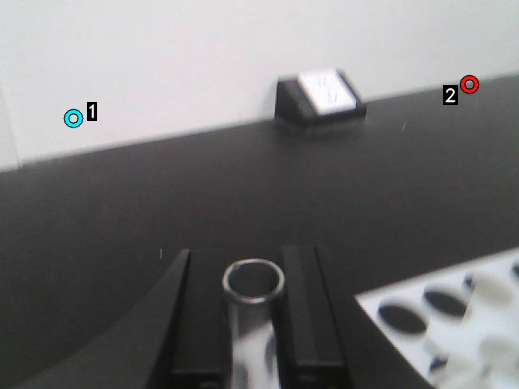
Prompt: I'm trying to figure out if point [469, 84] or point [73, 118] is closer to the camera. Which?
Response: Point [73, 118].

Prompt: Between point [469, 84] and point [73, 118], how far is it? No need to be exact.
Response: 94 cm.

